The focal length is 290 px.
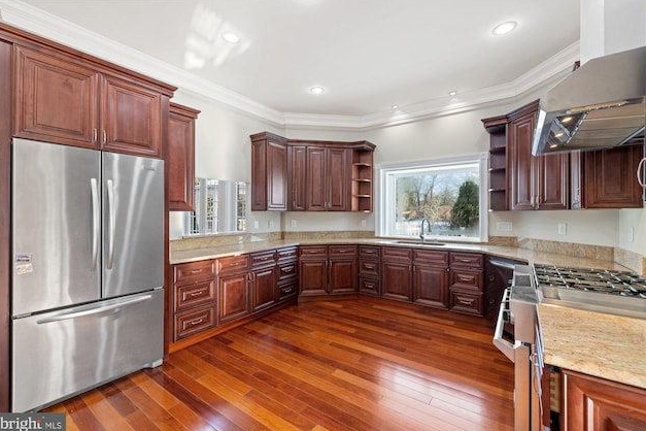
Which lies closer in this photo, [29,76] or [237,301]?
[29,76]

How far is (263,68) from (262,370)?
123 inches

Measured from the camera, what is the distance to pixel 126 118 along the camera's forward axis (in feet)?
7.56

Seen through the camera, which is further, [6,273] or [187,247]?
[187,247]

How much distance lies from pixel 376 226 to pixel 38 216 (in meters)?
4.06

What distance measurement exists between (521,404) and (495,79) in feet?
11.5

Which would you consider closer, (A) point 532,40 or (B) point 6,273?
(B) point 6,273

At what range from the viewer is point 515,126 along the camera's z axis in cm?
329

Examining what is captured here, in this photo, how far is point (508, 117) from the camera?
11.1 ft

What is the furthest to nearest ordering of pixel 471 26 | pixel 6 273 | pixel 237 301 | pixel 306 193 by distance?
pixel 306 193 → pixel 237 301 → pixel 471 26 → pixel 6 273

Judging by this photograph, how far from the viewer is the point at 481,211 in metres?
3.97

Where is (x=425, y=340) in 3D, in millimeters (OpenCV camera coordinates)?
(1043, 1282, 2917)

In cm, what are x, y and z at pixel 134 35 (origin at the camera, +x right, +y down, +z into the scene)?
(-175, -167, 267)

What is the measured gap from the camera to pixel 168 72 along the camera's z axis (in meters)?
3.24

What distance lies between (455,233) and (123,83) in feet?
14.3

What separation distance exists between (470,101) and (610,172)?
2.09 metres

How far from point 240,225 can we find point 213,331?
1518 millimetres

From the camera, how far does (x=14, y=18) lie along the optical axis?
2.28 m

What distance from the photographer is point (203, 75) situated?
345 cm

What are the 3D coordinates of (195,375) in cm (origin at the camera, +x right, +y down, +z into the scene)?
(-104, 130, 232)

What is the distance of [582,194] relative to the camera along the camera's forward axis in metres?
2.38

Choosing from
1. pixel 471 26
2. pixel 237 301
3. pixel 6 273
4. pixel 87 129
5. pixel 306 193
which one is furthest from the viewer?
pixel 306 193

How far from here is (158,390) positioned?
214 centimetres
